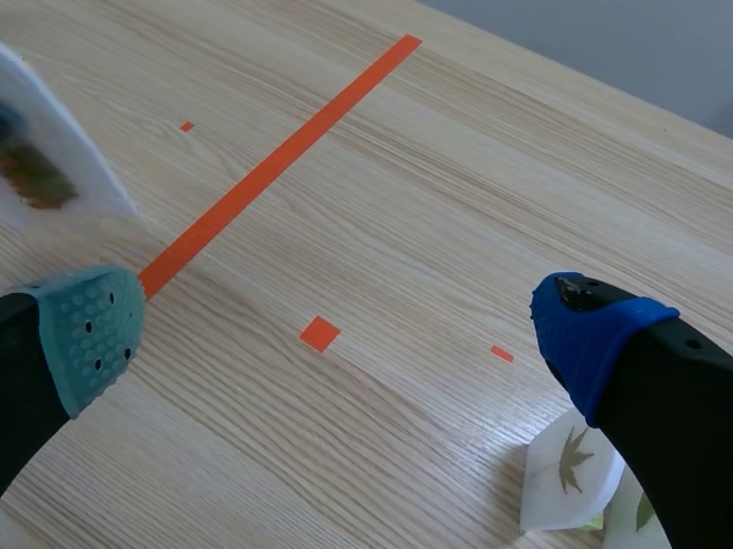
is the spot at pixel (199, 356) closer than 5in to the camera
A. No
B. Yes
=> A.
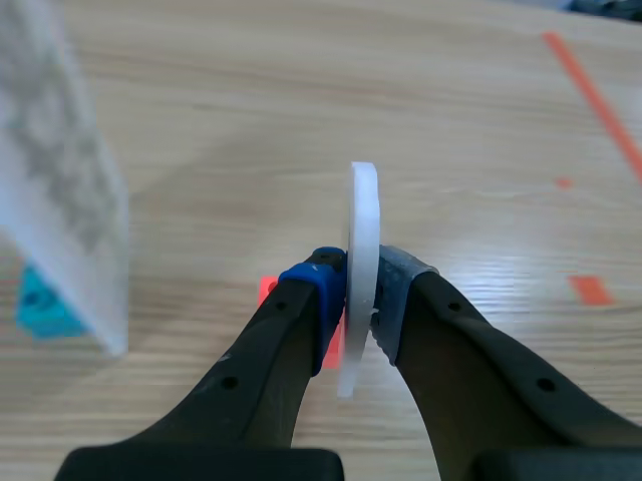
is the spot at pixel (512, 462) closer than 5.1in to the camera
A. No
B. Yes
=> B.
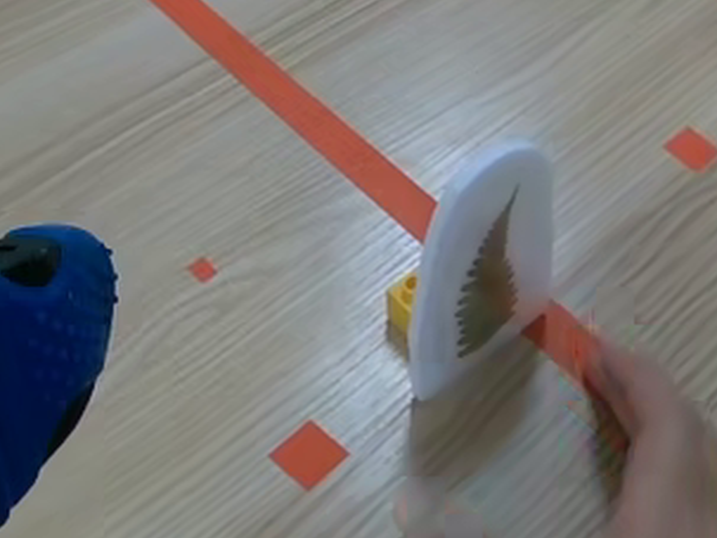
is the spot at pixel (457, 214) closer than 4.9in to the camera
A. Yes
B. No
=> B.
